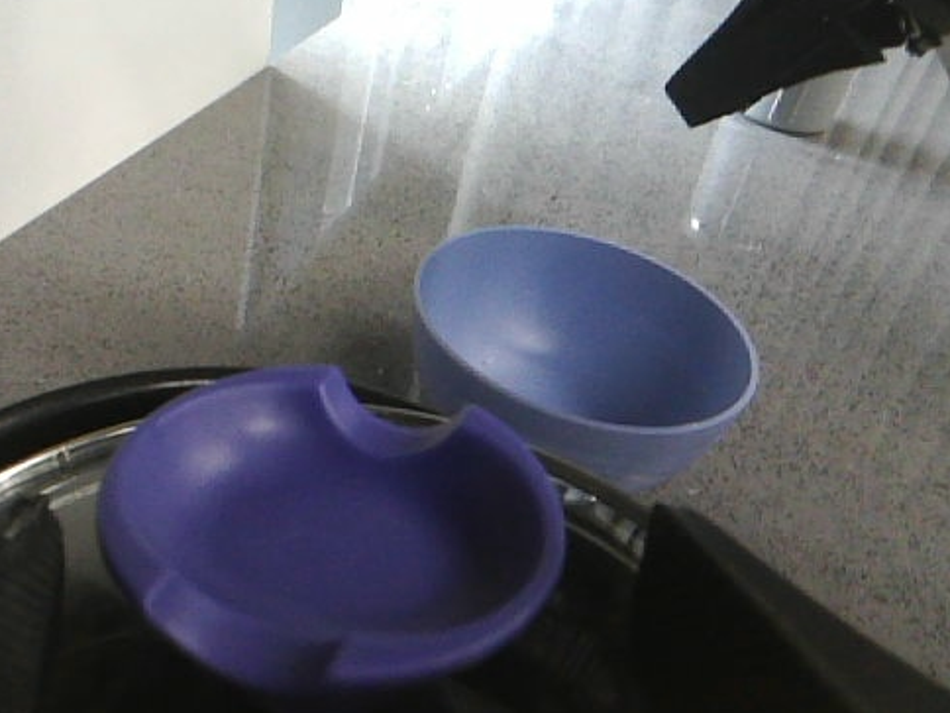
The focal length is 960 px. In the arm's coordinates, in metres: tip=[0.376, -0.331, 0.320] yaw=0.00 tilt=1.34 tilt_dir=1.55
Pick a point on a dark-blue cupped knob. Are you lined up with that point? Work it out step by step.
Dark-blue cupped knob: pixel (318, 527)
Spot straight below the gripper: (345, 624)
Offset right in the image ≈ -0.003 m
Offset up in the image ≈ 0.016 m
Image right, in the arm's axes = (cos(yaw), sin(yaw)) = (cos(0.00), sin(0.00)) = (1.000, 0.000)
Image up, in the arm's axes = (-sin(yaw), cos(yaw)) = (0.000, 1.000)
Move = offset right · image right + offset up · image up = -0.003 · (1.000, 0.000) + 0.016 · (0.000, 1.000) = (-0.003, 0.016) m
Goal = tip + move = (0.376, -0.331) + (-0.003, 0.016) = (0.373, -0.315) m
Distance to move = √((-0.003)² + 0.016²) = 0.016 m
Lined up (within 0.02 m)? 0.016 < 0.02, so yes
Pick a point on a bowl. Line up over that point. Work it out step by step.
Bowl: pixel (595, 342)
Spot straight below the gripper: (345, 624)
Offset right in the image ≈ 0.145 m
Offset up in the image ≈ 0.315 m
Image right, in the arm's axes = (cos(yaw), sin(yaw)) = (cos(0.00), sin(0.00)) = (1.000, 0.000)
Image up, in the arm's axes = (-sin(yaw), cos(yaw)) = (0.000, 1.000)
Move = offset right · image right + offset up · image up = 0.145 · (1.000, 0.000) + 0.315 · (0.000, 1.000) = (0.145, 0.315) m
Goal = tip + move = (0.376, -0.331) + (0.145, 0.315) = (0.521, -0.016) m
Distance to move = √(0.145² + 0.315²) = 0.347 m
Lined up to begin with (within 0.02 m)? 0.347 ≥ 0.02, so no
